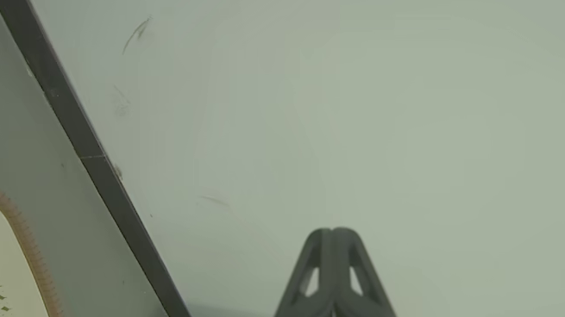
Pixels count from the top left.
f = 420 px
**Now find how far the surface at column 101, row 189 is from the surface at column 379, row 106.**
44.7 cm.

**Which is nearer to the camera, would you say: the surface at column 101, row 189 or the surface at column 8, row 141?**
The surface at column 8, row 141.

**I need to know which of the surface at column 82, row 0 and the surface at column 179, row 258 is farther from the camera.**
The surface at column 179, row 258.

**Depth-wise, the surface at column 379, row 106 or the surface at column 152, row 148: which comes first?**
The surface at column 379, row 106.

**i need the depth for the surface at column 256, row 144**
59.4 cm.

